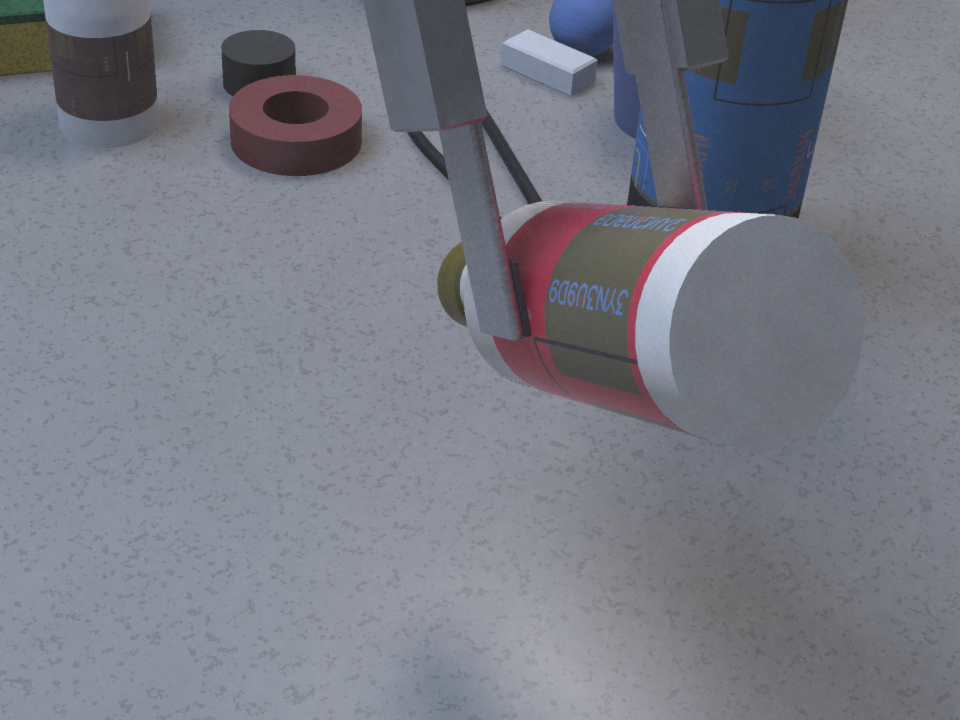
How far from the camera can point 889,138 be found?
0.802 meters

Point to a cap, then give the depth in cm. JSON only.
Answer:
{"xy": [255, 58], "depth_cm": 78.3}

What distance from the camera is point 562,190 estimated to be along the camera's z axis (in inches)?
29.31

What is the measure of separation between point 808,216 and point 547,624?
0.295m

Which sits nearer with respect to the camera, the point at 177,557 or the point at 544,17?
the point at 177,557

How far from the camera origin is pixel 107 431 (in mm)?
592

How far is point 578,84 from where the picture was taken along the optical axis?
81.5 centimetres

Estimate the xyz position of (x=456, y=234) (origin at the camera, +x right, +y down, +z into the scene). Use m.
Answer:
(-0.011, -0.058, 0.710)

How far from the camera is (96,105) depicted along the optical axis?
28.92 inches

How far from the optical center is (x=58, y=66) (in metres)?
0.730

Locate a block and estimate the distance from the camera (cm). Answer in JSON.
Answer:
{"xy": [549, 62], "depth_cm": 81.4}

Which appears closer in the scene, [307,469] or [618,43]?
[307,469]

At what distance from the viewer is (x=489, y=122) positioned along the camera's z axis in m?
0.777

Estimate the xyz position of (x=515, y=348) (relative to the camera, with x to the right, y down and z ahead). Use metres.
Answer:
(0.010, -0.003, 0.431)

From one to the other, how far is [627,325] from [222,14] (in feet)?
1.826

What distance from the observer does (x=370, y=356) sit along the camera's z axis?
63.7cm

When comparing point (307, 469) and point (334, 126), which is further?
point (334, 126)

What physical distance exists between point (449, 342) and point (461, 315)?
15.3 cm

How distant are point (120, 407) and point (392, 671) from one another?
16.8cm
